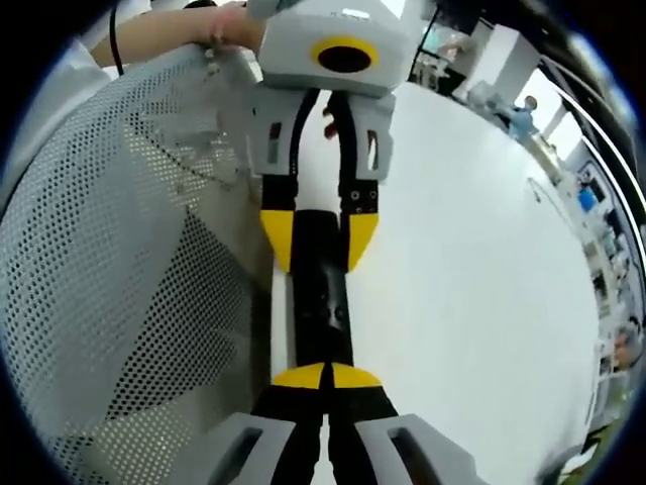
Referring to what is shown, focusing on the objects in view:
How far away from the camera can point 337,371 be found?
0.09 m

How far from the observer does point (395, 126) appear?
0.940ft

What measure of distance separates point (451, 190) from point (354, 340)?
229 millimetres

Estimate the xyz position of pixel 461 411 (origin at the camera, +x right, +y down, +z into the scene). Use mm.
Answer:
(123, 137, 124)

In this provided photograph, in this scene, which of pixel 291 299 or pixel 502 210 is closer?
pixel 291 299

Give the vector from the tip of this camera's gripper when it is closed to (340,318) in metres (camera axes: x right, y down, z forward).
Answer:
(-0.001, -0.016, 0.007)

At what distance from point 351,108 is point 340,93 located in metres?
0.01

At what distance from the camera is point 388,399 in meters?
0.06

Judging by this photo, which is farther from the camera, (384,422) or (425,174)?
(425,174)

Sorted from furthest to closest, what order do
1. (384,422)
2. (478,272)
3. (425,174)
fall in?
(425,174)
(478,272)
(384,422)

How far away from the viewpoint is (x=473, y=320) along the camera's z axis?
6.40 inches

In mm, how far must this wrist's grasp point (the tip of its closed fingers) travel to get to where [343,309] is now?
24

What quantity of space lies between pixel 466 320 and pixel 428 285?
5.5cm

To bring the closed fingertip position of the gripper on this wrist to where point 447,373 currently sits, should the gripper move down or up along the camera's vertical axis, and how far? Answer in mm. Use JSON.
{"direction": "down", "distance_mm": 41}

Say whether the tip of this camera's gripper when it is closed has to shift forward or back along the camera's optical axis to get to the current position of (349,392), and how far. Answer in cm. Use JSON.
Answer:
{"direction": "back", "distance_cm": 5.6}

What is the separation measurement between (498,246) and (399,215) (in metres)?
0.16

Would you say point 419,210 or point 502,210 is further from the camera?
point 502,210

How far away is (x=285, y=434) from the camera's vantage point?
44mm

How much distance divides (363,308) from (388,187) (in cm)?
13.4

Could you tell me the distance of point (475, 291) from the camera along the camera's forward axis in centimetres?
17.7

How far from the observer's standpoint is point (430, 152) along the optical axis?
0.27 metres

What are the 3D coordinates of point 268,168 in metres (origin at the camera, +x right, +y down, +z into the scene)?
(-0.033, -0.054, 0.115)

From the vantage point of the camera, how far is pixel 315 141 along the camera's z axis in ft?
0.76

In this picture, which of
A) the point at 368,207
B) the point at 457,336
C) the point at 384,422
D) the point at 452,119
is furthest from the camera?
the point at 452,119

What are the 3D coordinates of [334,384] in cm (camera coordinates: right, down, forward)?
(0.4, 5.3, 7.9)

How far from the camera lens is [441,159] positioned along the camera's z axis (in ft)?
0.88

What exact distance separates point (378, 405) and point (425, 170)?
275 millimetres
